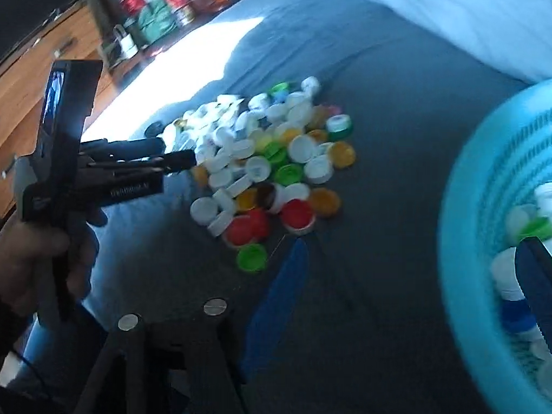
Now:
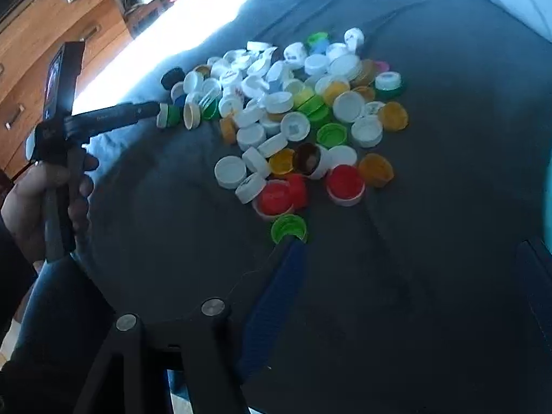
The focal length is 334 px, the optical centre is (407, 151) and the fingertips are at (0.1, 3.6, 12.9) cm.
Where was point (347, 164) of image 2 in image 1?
[299, 199]
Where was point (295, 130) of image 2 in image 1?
[257, 172]
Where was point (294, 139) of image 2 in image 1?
[257, 180]
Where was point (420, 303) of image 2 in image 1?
[363, 315]
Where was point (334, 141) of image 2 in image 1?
[290, 180]
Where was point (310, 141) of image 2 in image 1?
[269, 181]
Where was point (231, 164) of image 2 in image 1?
[204, 204]
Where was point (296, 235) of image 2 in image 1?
[257, 263]
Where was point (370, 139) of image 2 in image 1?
[320, 176]
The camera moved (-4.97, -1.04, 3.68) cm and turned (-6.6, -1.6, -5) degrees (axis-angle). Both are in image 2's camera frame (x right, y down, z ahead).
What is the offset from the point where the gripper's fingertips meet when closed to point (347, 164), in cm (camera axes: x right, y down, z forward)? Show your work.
In image 1: (299, 199)
Lens distortion: too large to triangulate
Estimated depth ≈ 29.2 cm
Right of the camera ≈ -5.4 cm
Down from the camera ≈ 1.2 cm
From the fingertips = (right, down, depth) − fingertips = (-5.4, 1.2, 29.2) − (0.1, 3.6, 12.9) = (-5.5, -2.4, 16.3) cm
Between the fingers? no
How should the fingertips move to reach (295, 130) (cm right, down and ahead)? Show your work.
In image 1: (257, 172)
Lens distortion: too large to triangulate
Estimated depth ≈ 32.7 cm
Right of the camera ≈ -11.5 cm
Down from the camera ≈ -2.1 cm
From the fingertips = (right, down, depth) − fingertips = (-11.5, -2.1, 32.7) − (0.1, 3.6, 12.9) = (-11.6, -5.7, 19.8) cm
Between the fingers? no
